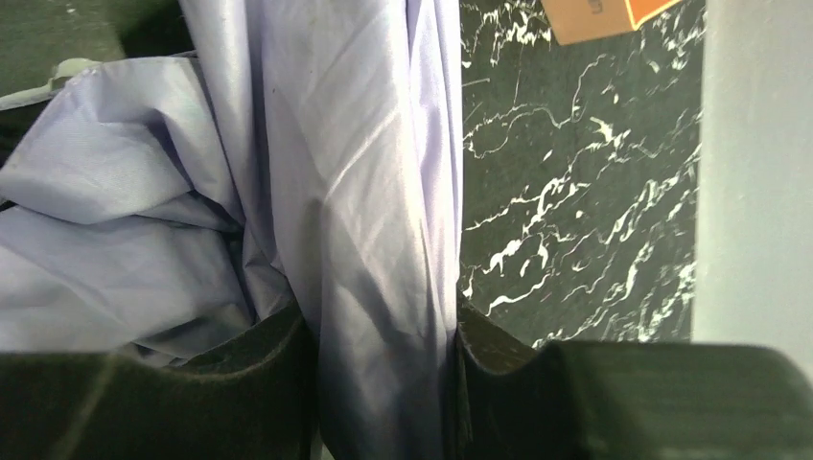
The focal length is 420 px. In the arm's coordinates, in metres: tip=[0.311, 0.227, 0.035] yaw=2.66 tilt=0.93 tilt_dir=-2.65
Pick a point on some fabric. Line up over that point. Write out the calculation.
Fabric: pixel (229, 181)
Where the gripper would land: (349, 270)
Error right in the image ≈ -0.051 m
Error up in the image ≈ 0.038 m
Image right, in the arm's axes = (cos(yaw), sin(yaw)) = (cos(2.66), sin(2.66)) = (-0.886, 0.463)
Image up, in the arm's axes = (-sin(yaw), cos(yaw)) = (-0.463, -0.886)
Move = error right · image right + error up · image up = -0.051 · (-0.886, 0.463) + 0.038 · (-0.463, -0.886) = (0.028, -0.057) m
New position = tip + move = (0.311, 0.227) + (0.028, -0.057) = (0.339, 0.170) m
Length of the move = √(0.028² + (-0.057)²) = 0.064 m
Lined up before the move (within 0.02 m)? 0.064 ≥ 0.02, so no
